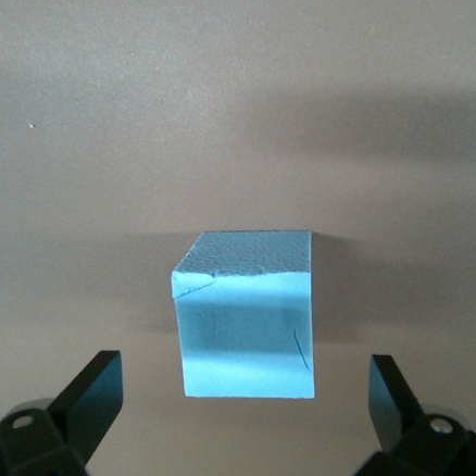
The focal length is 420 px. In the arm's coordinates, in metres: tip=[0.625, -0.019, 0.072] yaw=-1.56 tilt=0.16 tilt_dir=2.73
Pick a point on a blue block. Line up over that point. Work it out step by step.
Blue block: pixel (243, 317)
Spot straight below the gripper: (252, 352)
Gap right in the image ≈ -0.004 m
Gap up in the image ≈ 0.016 m
Image right, in the arm's axes = (cos(yaw), sin(yaw)) = (cos(-1.56), sin(-1.56)) = (0.011, -1.000)
Image up, in the arm's axes = (-sin(yaw), cos(yaw)) = (1.000, 0.011)
Move = gap right × image right + gap up × image up = -0.004 × (0.011, -1.000) + 0.016 × (1.000, 0.011) = (0.016, 0.004) m
New position = tip + move = (0.625, -0.019) + (0.016, 0.004) = (0.641, -0.015) m
Distance to move = √(0.016² + 0.004²) = 0.016 m
Lined up before moving (within 0.02 m)? 0.016 < 0.02, so yes
